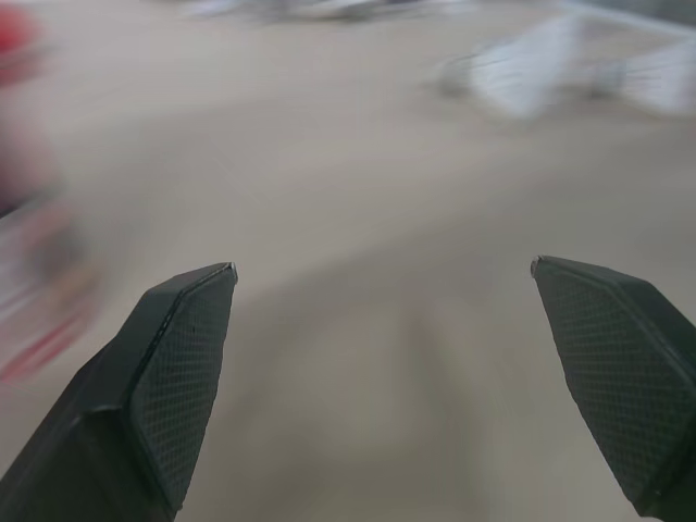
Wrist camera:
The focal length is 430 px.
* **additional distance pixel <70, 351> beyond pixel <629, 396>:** 8.5 cm
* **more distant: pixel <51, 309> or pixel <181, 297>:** Pixel <51, 309>
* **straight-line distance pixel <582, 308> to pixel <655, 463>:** 2.8 cm
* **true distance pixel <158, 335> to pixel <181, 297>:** 1.0 cm
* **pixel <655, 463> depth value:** 6.3 cm
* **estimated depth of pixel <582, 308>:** 8.2 cm
